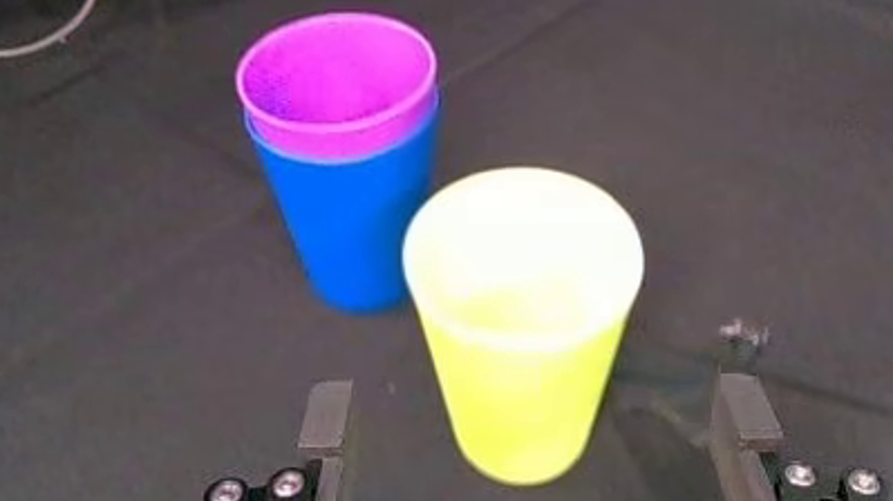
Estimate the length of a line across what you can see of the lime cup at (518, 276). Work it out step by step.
Real size ≈ 9.4 cm
Opposite edges: (461, 453), (553, 170)
Size in the image = √((553 - 461)² + (453 - 170)²) = 298 px
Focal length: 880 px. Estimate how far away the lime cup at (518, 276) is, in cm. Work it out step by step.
Distance from the camera = focal length × real size / size in the image = 880 × 9.4 / 298 = 27.8 cm
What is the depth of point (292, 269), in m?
0.344
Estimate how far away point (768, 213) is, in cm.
36.2
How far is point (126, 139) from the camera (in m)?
0.406
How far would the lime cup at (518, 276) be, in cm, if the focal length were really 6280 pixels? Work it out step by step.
Distance from the camera = focal length × real size / size in the image = 6280 × 9.4 / 298 = 198.1 cm
